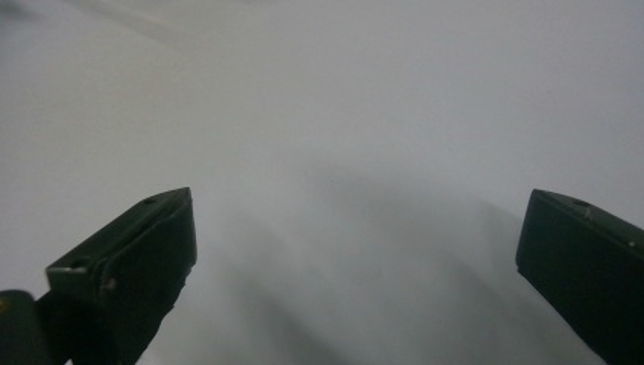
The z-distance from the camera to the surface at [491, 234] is 12 cm.
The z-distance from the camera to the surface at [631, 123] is 14 cm.
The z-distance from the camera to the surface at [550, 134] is 14 cm.
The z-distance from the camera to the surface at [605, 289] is 7 cm.
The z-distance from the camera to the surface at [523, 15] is 20 cm.
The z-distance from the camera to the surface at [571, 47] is 17 cm.
